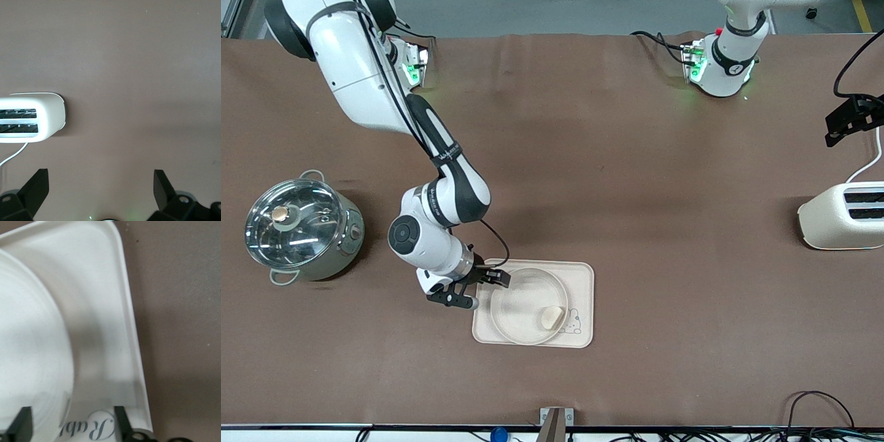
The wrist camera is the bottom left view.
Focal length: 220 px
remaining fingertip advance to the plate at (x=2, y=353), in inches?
Approx. 1.7 inches.
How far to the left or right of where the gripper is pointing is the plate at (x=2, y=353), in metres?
Should be 0.068 metres left.
